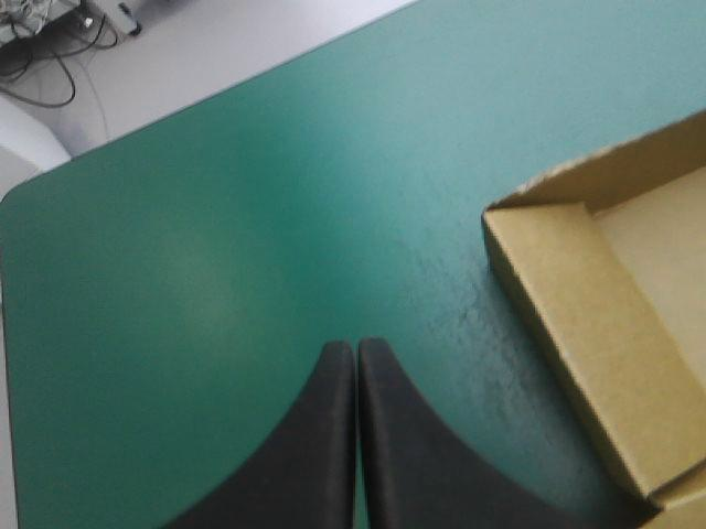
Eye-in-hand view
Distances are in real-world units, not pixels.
| pixel (x=61, y=140) to pixel (x=207, y=31) straight line | 53.4 centimeters |
| pixel (x=207, y=31) depth (from camera) | 161.4 centimeters |
| pixel (x=42, y=100) camera depth | 169.2 centimeters |
| pixel (x=492, y=112) z distance from camera | 48.3 centimeters |
| 3D dist pixel (x=209, y=224) to pixel (x=492, y=112) | 27.9 centimeters |
| farther from viewpoint pixel (x=61, y=140) vs pixel (x=209, y=224) | pixel (x=61, y=140) |
| Euclidean distance pixel (x=42, y=100) to pixel (x=310, y=274) | 158.6 centimeters |
| distance camera to pixel (x=471, y=73) | 50.3 centimeters |
